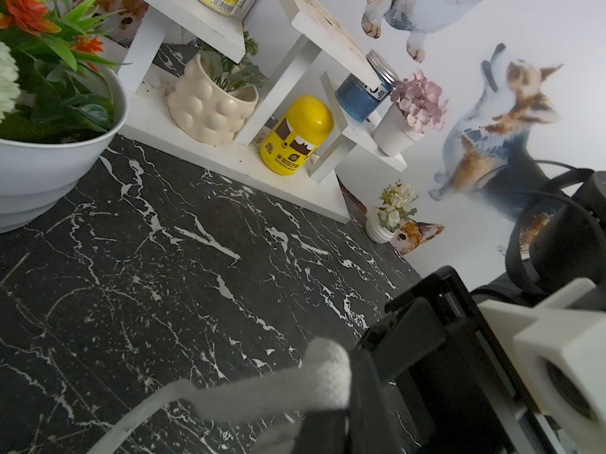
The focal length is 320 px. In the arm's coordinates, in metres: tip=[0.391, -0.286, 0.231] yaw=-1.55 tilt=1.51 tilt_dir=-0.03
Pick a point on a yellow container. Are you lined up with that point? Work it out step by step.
Yellow container: at (303, 128)
Where the gripper would land, going straight down: below the image
Gap right in the image ≈ 0.008 m
Gap up in the image ≈ 0.400 m
Image right, in the arm's axes = (cos(yaw), sin(yaw)) = (cos(-1.55), sin(-1.55)) = (0.021, -1.000)
Image up, in the arm's axes = (-sin(yaw), cos(yaw)) = (1.000, 0.021)
Move = gap right × image right + gap up × image up = 0.008 × (0.021, -1.000) + 0.400 × (1.000, 0.021) = (0.400, 0.000) m
Target = tip + move = (0.391, -0.286) + (0.400, 0.000) = (0.791, -0.286) m
Distance to move = √(0.400² + 0.000²) = 0.400 m
Lined up (within 0.02 m)? 0.400 ≥ 0.02, so no
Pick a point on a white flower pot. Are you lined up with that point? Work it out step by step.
White flower pot: at (211, 114)
Where the gripper would land, going straight down: below the image
Gap right in the image ≈ -0.100 m
Gap up in the image ≈ 0.344 m
Image right, in the arm's axes = (cos(yaw), sin(yaw)) = (cos(-1.55), sin(-1.55)) = (0.021, -1.000)
Image up, in the arm's axes = (-sin(yaw), cos(yaw)) = (1.000, 0.021)
Move = gap right × image right + gap up × image up = -0.100 × (0.021, -1.000) + 0.344 × (1.000, 0.021) = (0.342, 0.107) m
Target = tip + move = (0.391, -0.286) + (0.342, 0.107) = (0.733, -0.179) m
Distance to move = √(0.342² + 0.107²) = 0.358 m
Lined up (within 0.02 m)? 0.358 ≥ 0.02, so no
